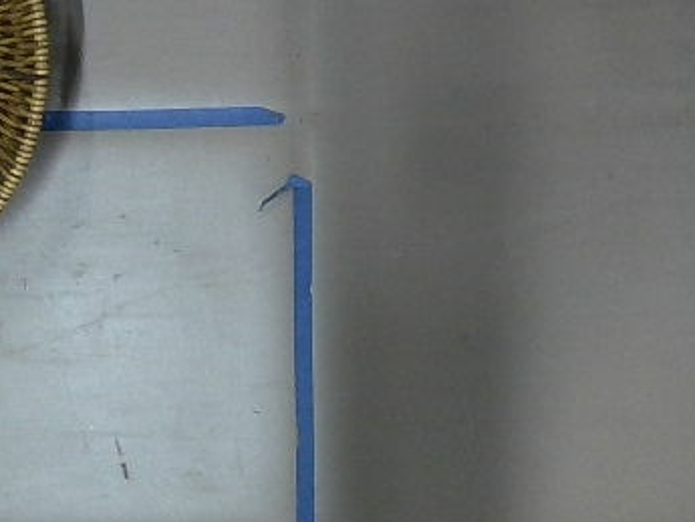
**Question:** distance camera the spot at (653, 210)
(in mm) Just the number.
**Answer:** 504

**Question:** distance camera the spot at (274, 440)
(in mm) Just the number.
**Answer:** 517

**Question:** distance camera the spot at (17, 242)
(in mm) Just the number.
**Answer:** 487

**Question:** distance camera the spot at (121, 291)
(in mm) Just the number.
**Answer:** 496

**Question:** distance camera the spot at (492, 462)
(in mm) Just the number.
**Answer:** 528

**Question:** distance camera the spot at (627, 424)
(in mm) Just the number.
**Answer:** 528

